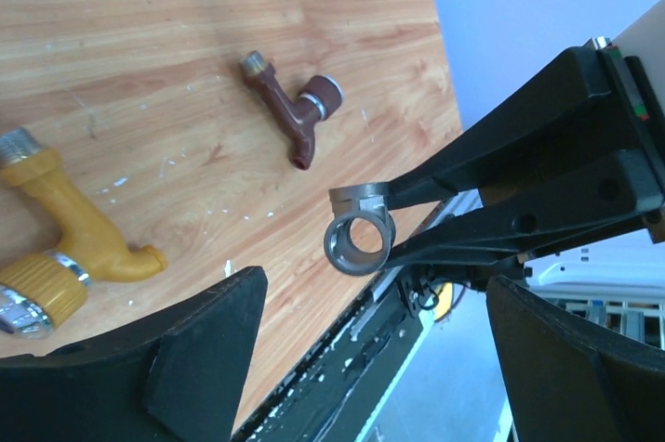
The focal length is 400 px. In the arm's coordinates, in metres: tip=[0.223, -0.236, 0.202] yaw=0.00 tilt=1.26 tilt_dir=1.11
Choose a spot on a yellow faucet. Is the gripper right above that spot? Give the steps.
Yellow faucet: at (33, 292)
Where the gripper would land: (147, 274)
Gap right in the image ≈ -0.061 m
Gap up in the image ≈ -0.011 m
Image right, in the arm's axes = (cos(yaw), sin(yaw)) = (cos(0.00), sin(0.00)) = (1.000, 0.000)
Image up, in the arm's axes = (-sin(yaw), cos(yaw)) = (0.000, 1.000)
Move = gap right × image right + gap up × image up = -0.061 × (1.000, 0.000) + (-0.011) × (0.000, 1.000) = (-0.061, -0.011) m
Goal = tip + move = (0.223, -0.236) + (-0.061, -0.011) = (0.162, -0.247) m
Distance to move = √((-0.061)² + (-0.011)²) = 0.062 m
Lined up (within 0.02 m)? 0.062 ≥ 0.02, so no
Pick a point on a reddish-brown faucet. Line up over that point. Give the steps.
Reddish-brown faucet: at (318, 101)
Where the gripper would land: (147, 274)
Gap right in the image ≈ 0.130 m
Gap up in the image ≈ 0.164 m
Image right, in the arm's axes = (cos(yaw), sin(yaw)) = (cos(0.00), sin(0.00)) = (1.000, 0.000)
Image up, in the arm's axes = (-sin(yaw), cos(yaw)) = (0.000, 1.000)
Move = gap right × image right + gap up × image up = 0.130 × (1.000, 0.000) + 0.164 × (0.000, 1.000) = (0.130, 0.164) m
Goal = tip + move = (0.223, -0.236) + (0.130, 0.164) = (0.353, -0.072) m
Distance to move = √(0.130² + 0.164²) = 0.209 m
Lined up before the move (within 0.02 m)? 0.209 ≥ 0.02, so no
